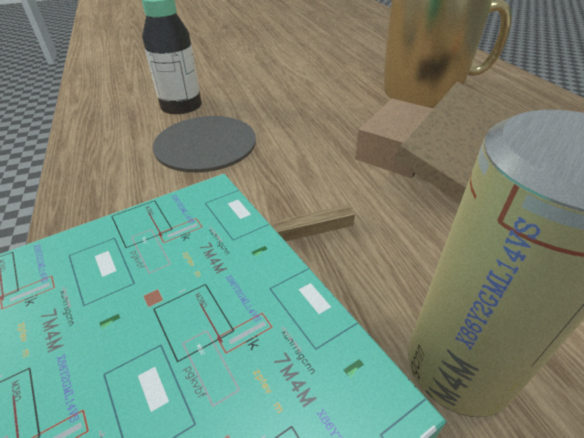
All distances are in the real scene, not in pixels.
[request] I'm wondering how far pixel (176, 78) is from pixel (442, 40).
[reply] 264 millimetres.
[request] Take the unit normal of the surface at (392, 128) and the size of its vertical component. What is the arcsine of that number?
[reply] 90 degrees.
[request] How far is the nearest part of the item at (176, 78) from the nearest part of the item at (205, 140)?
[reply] 22 millimetres.
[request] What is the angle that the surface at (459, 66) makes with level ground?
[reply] 86 degrees.
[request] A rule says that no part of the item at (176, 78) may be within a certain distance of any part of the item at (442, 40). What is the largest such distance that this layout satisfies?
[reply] 207 millimetres.
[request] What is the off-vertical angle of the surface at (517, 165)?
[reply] 45 degrees.
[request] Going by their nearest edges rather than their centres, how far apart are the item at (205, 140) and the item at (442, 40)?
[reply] 167 millimetres.
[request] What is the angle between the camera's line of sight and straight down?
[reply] 48 degrees.
